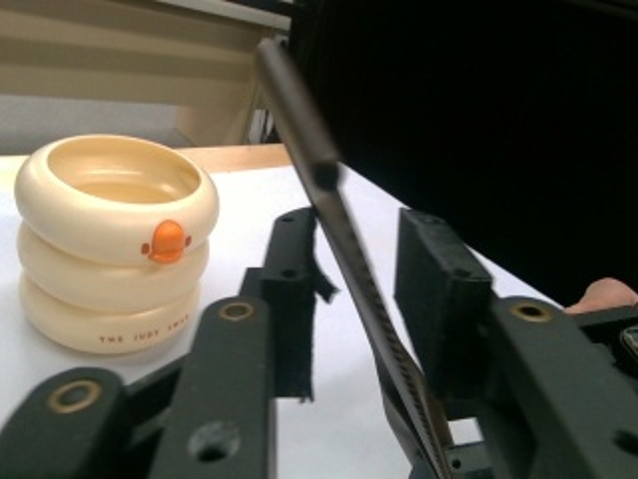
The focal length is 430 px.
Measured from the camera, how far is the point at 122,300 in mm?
222

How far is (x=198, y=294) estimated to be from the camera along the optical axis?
0.923 ft

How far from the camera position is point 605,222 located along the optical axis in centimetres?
101.1

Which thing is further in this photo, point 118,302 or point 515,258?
point 515,258

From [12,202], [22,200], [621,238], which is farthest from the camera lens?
[621,238]

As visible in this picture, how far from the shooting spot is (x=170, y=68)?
1549mm

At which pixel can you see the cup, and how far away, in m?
[114,240], 0.200 m

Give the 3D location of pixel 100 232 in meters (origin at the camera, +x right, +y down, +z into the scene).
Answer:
(-0.101, -0.003, 0.197)

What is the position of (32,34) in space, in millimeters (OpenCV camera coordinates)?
(-831, -594, 1225)

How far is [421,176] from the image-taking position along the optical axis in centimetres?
130.3

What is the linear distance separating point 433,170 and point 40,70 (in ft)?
4.028

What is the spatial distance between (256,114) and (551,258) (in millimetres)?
1326

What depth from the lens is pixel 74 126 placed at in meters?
1.931

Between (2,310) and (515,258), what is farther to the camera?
(515,258)

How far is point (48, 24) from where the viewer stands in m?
1.237

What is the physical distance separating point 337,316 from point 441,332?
25.9cm

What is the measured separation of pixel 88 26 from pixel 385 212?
1.271 metres

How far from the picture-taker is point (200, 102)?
5.598 ft
